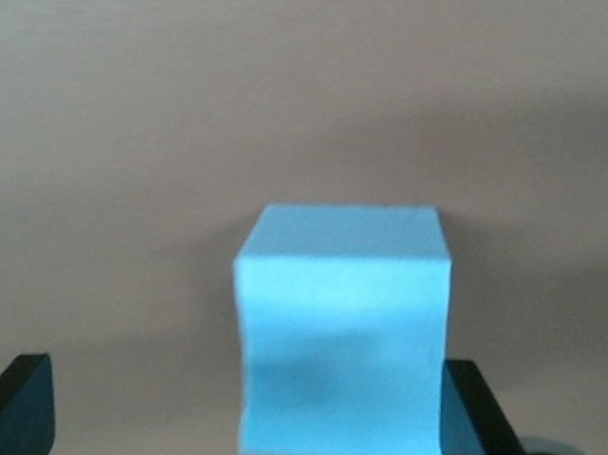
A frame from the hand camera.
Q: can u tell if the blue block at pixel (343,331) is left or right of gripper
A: right
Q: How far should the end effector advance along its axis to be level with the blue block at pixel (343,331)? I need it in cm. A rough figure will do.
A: 2 cm
